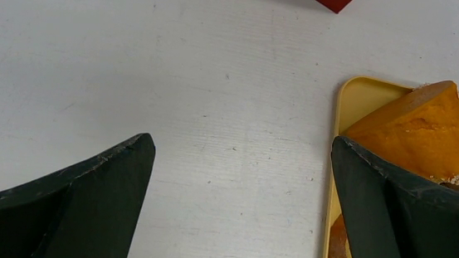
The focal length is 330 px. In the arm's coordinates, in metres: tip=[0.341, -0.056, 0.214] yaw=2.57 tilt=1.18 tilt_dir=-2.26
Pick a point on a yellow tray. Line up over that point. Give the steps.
Yellow tray: pixel (363, 94)
Going straight down, the gripper lands at: (195, 172)
Offset right in the picture ≈ 0.200 m
Offset up in the picture ≈ 0.099 m
Picture right, in the arm's axes = (cos(yaw), sin(yaw)) = (cos(2.57), sin(2.57)) = (-0.841, 0.541)
Picture up, in the arm's axes = (-sin(yaw), cos(yaw)) = (-0.541, -0.841)
Move = offset right × picture right + offset up × picture up = 0.200 × (-0.841, 0.541) + 0.099 × (-0.541, -0.841) = (-0.222, 0.025) m
Target = tip + move = (0.341, -0.056) + (-0.222, 0.025) = (0.119, -0.031) m
Distance to move = √((-0.222)² + 0.025²) = 0.223 m
Already lined up (within 0.02 m)? 0.223 ≥ 0.02, so no
